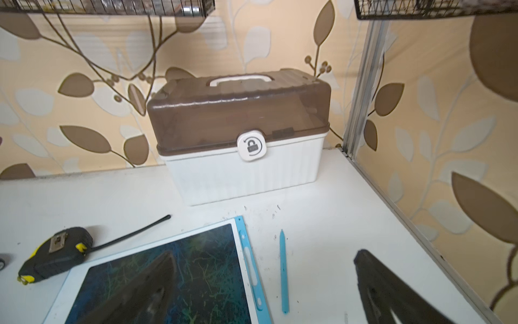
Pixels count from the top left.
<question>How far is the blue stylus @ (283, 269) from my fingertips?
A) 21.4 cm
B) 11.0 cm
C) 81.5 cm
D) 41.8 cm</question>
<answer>A)</answer>
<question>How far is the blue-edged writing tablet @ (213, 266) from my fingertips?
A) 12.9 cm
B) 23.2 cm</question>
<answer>B)</answer>
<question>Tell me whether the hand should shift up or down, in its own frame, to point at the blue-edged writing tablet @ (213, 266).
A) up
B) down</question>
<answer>B)</answer>
